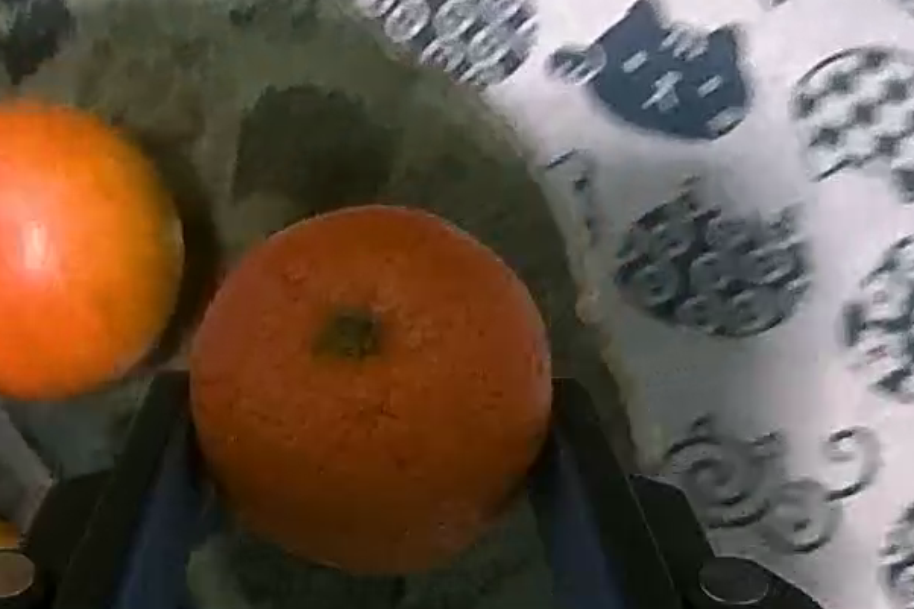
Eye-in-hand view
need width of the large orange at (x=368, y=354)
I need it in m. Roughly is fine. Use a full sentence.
The large orange at (x=368, y=354) measures 0.04 meters across.
